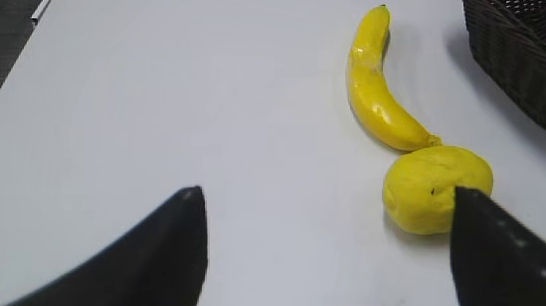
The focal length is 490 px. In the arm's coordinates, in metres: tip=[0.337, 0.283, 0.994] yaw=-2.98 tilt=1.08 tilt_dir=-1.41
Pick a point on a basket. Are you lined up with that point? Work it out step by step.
Basket: at (517, 59)
Going straight down, the gripper lands: below the picture
Offset right in the picture: about 0.164 m
Offset up in the picture: about 0.242 m
Picture right, in the arm's axes = (cos(yaw), sin(yaw)) = (cos(-2.98), sin(-2.98)) = (-0.987, -0.161)
Picture up, in the arm's axes = (-sin(yaw), cos(yaw)) = (0.161, -0.987)
Move = offset right * picture right + offset up * picture up = 0.164 * (-0.987, -0.161) + 0.242 * (0.161, -0.987) = (-0.123, -0.265) m
Goal = tip + move = (0.337, 0.283) + (-0.123, -0.265) = (0.214, 0.018) m
Distance to move = sqrt((-0.123)^2 + (-0.265)^2) = 0.292 m
Lined up (within 0.02 m)? 0.292 >= 0.02, so no
